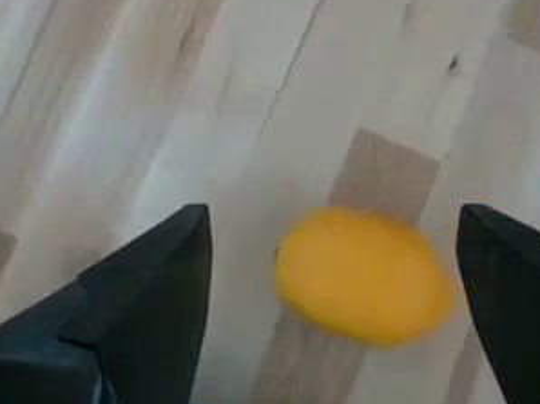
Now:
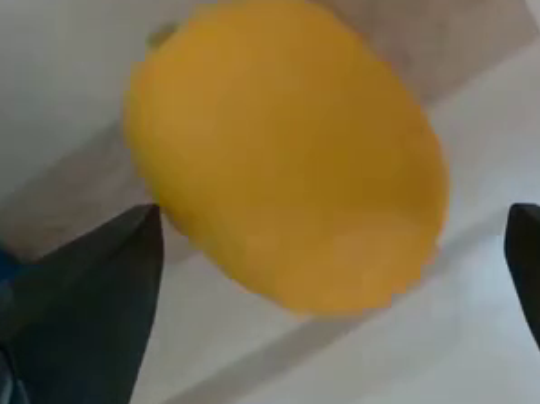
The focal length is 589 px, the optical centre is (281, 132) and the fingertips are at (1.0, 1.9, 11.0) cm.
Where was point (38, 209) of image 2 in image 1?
[267, 398]
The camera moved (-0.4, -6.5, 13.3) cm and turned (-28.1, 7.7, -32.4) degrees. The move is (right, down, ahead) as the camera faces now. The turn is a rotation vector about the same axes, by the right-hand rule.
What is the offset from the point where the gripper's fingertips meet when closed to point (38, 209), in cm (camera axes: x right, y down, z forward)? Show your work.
Match in image 1: (267, 398)
Lens distortion: small
With the camera's turn undone = (267, 398) rotated by (28.1, -7.7, 32.4) degrees = (139, 42)
Shift in y = 42 - 209 = -167 px
Pixels from centre = 42 - 132 = -90 px
Depth = (focal length * move down - pixels from centre * move ahead) / shift = (589 * (-6.5) - (-90) * 13.3) / (-167) = (-3828.5 - (-1197)) / (-167) = -2631.5 / (-167) = 15.8 cm
Right of the camera = (x - centre x) * depth / focal length = (38 - 281) * 15.8 / 589 = -6.5 cm
Down from the camera = (y - centre y) * depth / focal length = (209 - 132) * 15.8 / 589 = 2.1 cm
From the fingertips = (right, down, depth) - fingertips = (-6.5, 2.1, 15.8) - (1.0, 1.9, 11.0) = (-7.5, 0.2, 4.8) cm
Between the fingers? no
